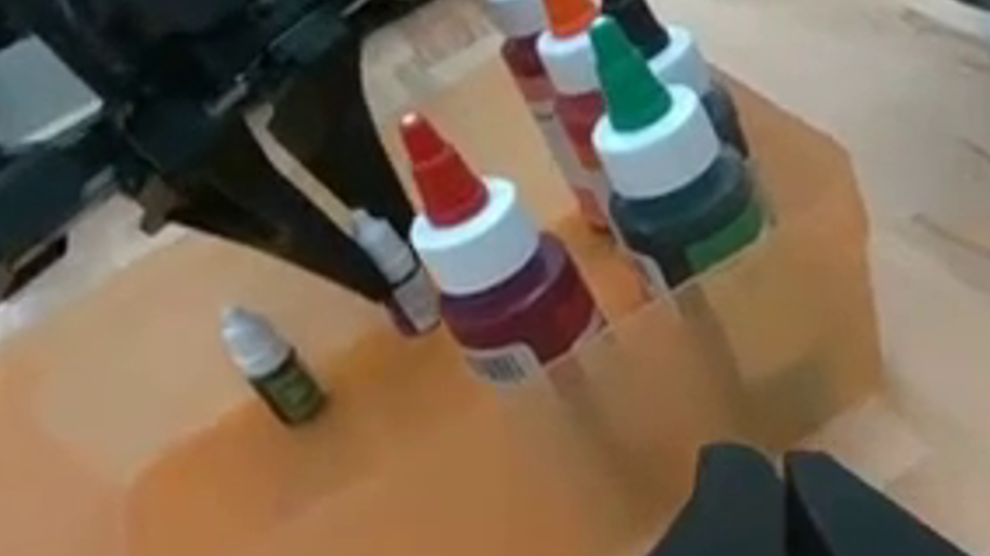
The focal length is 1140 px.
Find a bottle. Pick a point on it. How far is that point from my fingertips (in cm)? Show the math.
Where the fingertips would meet: at (778, 487), depth ≈ 10.9 cm
Bottle: at (519, 316), depth ≈ 26.2 cm
Forward = object depth − fingertip depth = 26.2 − 10.9 = 15.3 cm
Right of the fingertips ≈ -4.5 cm
Down from the fingertips ≈ -1.3 cm
Straight-line distance = √(forward² + right² + down²) = √(15.3² + (-4.5)² + (-1.3)²) = 16.0 cm
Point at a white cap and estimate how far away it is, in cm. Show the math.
Location: (474, 253)
Edges: (429, 268), (526, 212)
Apparent size = √((526 − 429)² + (268 − 212)²) = 112 px
Actual size ≈ 2.5 cm
Depth = focal length × actual size / apparent size = 1140 × 2.5 / 112 = 25.4 cm
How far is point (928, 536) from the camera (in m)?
0.084
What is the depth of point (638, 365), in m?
0.266
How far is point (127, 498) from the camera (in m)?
0.399
